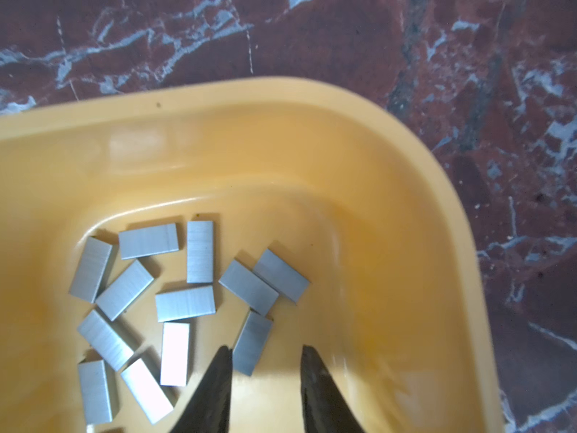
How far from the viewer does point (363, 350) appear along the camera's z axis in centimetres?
11.7

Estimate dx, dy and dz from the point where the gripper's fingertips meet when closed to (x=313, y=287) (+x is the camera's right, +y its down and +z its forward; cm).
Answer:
(2.3, -1.8, 2.9)

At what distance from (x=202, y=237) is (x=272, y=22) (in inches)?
4.32

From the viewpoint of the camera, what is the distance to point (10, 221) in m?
0.076

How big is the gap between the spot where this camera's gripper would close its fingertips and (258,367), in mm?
31

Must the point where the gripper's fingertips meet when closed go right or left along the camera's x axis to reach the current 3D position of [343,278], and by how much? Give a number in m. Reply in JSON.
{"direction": "right", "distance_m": 0.037}

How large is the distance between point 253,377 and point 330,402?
0.065 metres

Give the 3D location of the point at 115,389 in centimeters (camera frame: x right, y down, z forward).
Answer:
(-8.4, 7.9, 11.0)

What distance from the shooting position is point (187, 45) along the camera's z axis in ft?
0.398

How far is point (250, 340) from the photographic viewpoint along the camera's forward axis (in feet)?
0.378

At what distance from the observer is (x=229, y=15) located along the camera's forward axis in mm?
124

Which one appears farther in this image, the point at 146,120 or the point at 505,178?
the point at 505,178

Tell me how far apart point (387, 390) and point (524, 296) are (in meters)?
0.096

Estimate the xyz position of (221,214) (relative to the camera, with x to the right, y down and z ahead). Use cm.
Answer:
(-3.3, -0.1, 11.7)

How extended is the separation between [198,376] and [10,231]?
0.096 metres

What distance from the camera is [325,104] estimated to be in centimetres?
6.2

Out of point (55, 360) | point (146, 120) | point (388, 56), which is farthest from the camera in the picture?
point (388, 56)

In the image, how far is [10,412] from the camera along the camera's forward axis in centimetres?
8.2

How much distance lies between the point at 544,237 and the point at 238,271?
163 millimetres

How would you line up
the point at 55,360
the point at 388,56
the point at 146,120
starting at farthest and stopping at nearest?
the point at 388,56
the point at 55,360
the point at 146,120

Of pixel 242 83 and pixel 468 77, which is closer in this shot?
pixel 242 83

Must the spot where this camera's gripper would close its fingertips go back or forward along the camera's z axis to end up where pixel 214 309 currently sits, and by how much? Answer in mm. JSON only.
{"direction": "forward", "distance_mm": 18}

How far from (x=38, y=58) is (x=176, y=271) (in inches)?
4.83

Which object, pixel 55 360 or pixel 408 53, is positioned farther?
pixel 408 53

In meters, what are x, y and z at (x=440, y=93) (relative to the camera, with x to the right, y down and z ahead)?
(0.080, -0.061, 0.139)

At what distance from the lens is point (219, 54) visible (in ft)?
0.405

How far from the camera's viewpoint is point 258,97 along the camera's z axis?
0.198 ft
